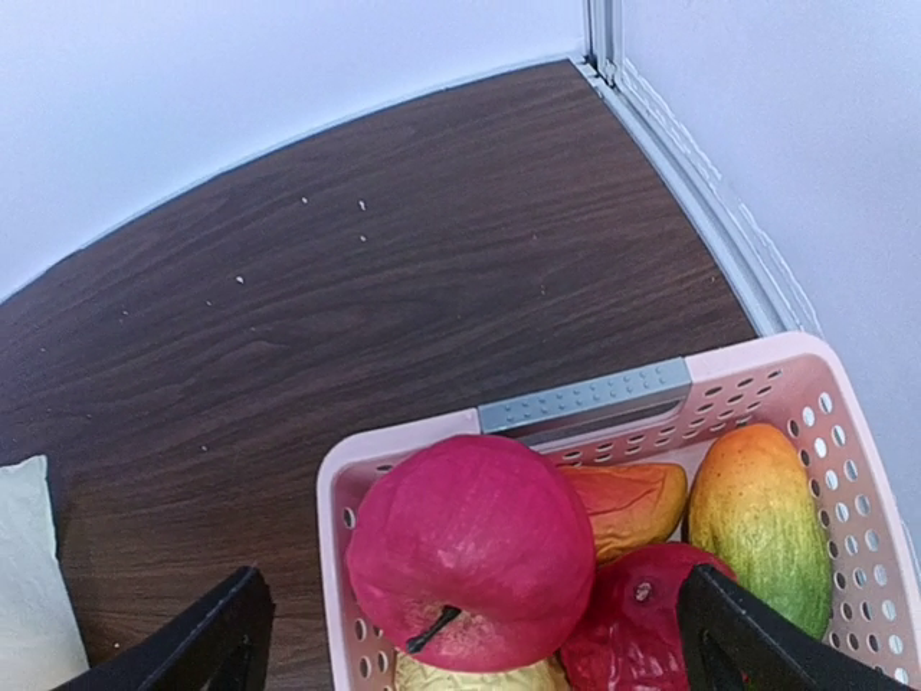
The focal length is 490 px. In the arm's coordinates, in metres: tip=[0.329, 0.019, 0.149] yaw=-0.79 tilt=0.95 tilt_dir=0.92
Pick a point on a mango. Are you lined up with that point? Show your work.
Mango: at (756, 518)
Where the gripper would land if lowered straight down: (495, 603)
Error right in the image ≈ 0.088 m
Error up in the image ≈ 0.019 m
Image right, in the arm's axes = (cos(yaw), sin(yaw)) = (cos(-0.79), sin(-0.79)) = (0.704, -0.710)
Image up, in the arm's axes = (-sin(yaw), cos(yaw)) = (0.710, 0.704)
Move = error right × image right + error up × image up = 0.088 × (0.704, -0.710) + 0.019 × (0.710, 0.704) = (0.075, -0.049) m
Goal = tip + move = (0.329, 0.019) + (0.075, -0.049) = (0.404, -0.030) m
Distance to move = √(0.075² + (-0.049)²) = 0.090 m
Lined up (within 0.02 m)? 0.090 ≥ 0.02, so no
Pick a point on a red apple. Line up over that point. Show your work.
Red apple: at (468, 554)
Where the gripper would land if lowered straight down: (495, 603)
Error right in the image ≈ -0.006 m
Error up in the image ≈ 0.013 m
Image right, in the arm's axes = (cos(yaw), sin(yaw)) = (cos(-0.79), sin(-0.79)) = (0.704, -0.710)
Image up, in the arm's axes = (-sin(yaw), cos(yaw)) = (0.710, 0.704)
Move = error right × image right + error up × image up = -0.006 × (0.704, -0.710) + 0.013 × (0.710, 0.704) = (0.005, 0.013) m
Goal = tip + move = (0.329, 0.019) + (0.005, 0.013) = (0.334, 0.032) m
Distance to move = √(0.005² + 0.013²) = 0.014 m
Lined up to begin with (within 0.02 m)? 0.014 < 0.02, so yes
